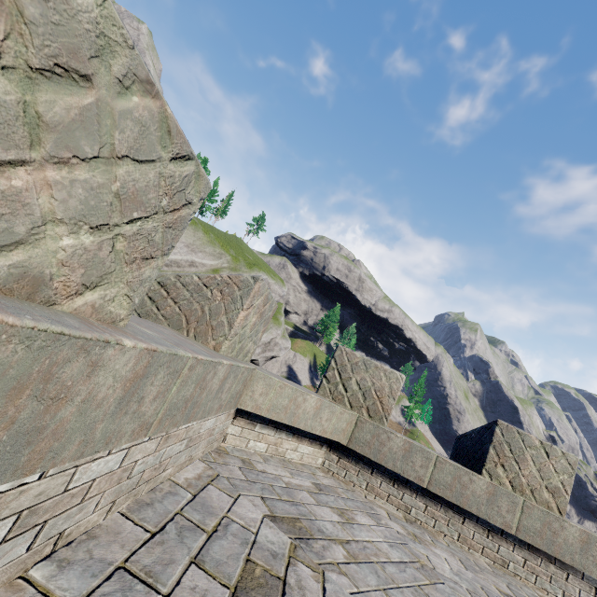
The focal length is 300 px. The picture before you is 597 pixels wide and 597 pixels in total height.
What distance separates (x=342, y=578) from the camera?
232cm

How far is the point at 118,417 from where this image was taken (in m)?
1.41

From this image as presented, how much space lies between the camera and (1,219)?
0.90 m

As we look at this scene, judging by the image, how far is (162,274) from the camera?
139 inches

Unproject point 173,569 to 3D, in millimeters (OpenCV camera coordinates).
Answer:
(-683, 1474, 1624)

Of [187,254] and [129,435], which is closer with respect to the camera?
[129,435]

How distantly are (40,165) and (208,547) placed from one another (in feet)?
7.46

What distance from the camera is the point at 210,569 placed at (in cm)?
179

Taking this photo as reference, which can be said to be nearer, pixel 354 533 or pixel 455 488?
pixel 354 533

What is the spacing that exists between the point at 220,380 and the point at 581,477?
109 meters

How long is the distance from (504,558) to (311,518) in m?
3.63

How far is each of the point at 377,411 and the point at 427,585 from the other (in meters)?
2.58

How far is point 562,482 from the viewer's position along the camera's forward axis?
4859 mm

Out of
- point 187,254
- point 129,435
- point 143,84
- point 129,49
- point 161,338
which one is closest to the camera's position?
point 129,49

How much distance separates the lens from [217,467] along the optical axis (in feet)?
10.2

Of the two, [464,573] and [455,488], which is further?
[455,488]

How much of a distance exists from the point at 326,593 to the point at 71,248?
261 cm

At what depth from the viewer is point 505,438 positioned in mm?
5082

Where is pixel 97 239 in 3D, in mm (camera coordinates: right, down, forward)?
(-831, -245, 1234)

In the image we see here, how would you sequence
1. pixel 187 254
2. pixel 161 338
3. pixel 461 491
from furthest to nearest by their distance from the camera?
pixel 187 254 > pixel 461 491 > pixel 161 338

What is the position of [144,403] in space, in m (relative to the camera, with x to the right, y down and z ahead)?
(-0.82, 0.55, 1.58)

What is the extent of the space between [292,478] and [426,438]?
82088 mm

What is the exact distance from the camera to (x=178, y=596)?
1.51 meters
